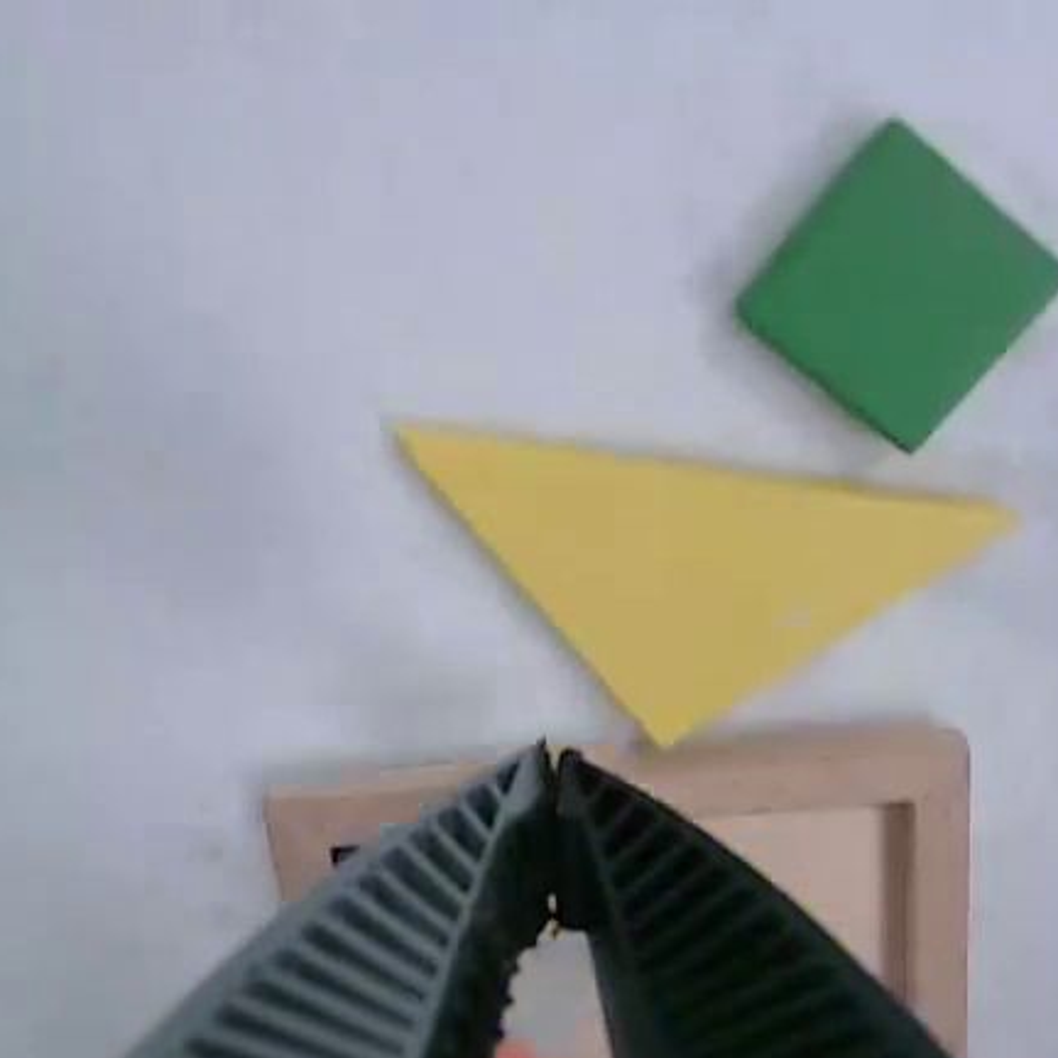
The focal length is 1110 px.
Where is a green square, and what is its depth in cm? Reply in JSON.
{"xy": [904, 282], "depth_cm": 15.6}
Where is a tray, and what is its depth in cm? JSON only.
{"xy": [939, 846], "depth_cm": 18.6}
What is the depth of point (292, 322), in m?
0.161
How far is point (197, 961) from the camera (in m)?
0.208
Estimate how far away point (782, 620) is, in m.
0.170
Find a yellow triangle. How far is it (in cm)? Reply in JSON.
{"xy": [691, 569], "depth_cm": 16.8}
